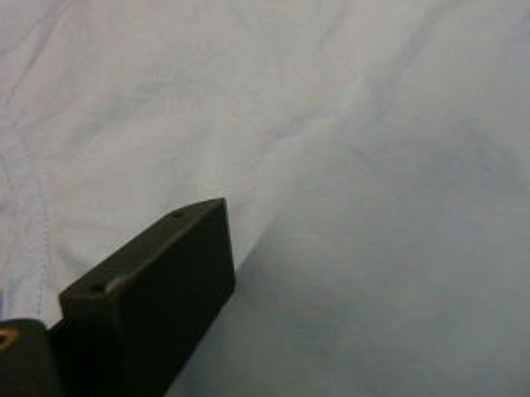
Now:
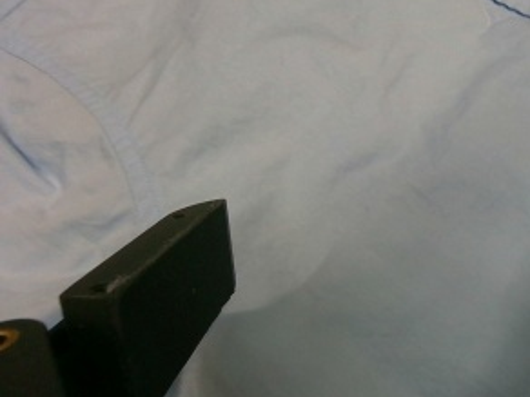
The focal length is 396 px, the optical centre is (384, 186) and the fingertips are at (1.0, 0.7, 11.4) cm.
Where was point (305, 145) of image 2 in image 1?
[227, 111]
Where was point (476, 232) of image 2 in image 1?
[431, 197]
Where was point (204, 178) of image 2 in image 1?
[102, 158]
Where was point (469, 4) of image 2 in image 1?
out of view
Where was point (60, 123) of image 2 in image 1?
out of view
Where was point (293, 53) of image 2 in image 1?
[209, 5]
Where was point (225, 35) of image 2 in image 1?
out of view
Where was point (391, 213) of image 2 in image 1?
[329, 181]
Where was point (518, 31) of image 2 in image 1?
out of view
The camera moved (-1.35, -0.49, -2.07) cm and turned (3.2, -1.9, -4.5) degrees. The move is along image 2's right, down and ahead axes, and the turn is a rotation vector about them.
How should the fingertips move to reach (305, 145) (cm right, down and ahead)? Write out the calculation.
Match in image 1: (227, 111)
Lens distortion: small
Corrected for the turn = (227, 111) rotated by (-3.2, 1.9, 4.5) degrees = (249, 123)
Shift in x = 249 − 305 = -56 px
Pixels from centre = 249 − 384 = -135 px
Depth = (focal length × move right − pixels from centre × move ahead) ÷ shift = (396 × (-1.35) − (-135) × (-2.07)) ÷ (-56) = (-534.6 − 279.45) ÷ (-56) = -814.05 ÷ (-56) = 14.5 cm
Right of the camera = (x − centre x) × depth ÷ focal length = (305 − 384) × 14.5 ÷ 396 = -2.9 cm
Down from the camera = (y − centre y) × depth ÷ focal length = (145 − 186) × 14.5 ÷ 396 = -1.5 cm
From the fingertips = (right, down, depth) − fingertips = (-2.9, -1.5, 14.5) − (1.0, 0.7, 11.4) = (-3.9, -2.2, 3.1) cm
If I closed now, would that point be between the fingertips? no
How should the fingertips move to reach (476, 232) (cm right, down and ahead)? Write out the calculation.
Match in image 1: (431, 197)
Lens distortion: small
Corrected for the turn = (431, 197) rotated by (-3.2, 1.9, 4.5) degrees = (443, 223)
Shift in x = 443 − 476 = -33 px
Pixels from centre = 443 − 384 = 59 px
Depth = (focal length × move right − pixels from centre × move ahead) ÷ shift = (396 × (-1.35) − 59 × (-2.07)) ÷ (-33) = (-534.6 − (-122.13)) ÷ (-33) = -412.47 ÷ (-33) = 12.5 cm
Right of the camera = (x − centre x) × depth ÷ focal length = (476 − 384) × 12.5 ÷ 396 = 2.9 cm
Down from the camera = (y − centre y) × depth ÷ focal length = (232 − 186) × 12.5 ÷ 396 = 1.5 cm
From the fingertips = (right, down, depth) − fingertips = (2.9, 1.5, 12.5) − (1.0, 0.7, 11.4) = (1.9, 0.8, 1.1) cm
If I closed now, would that point be between the fingertips? maybe
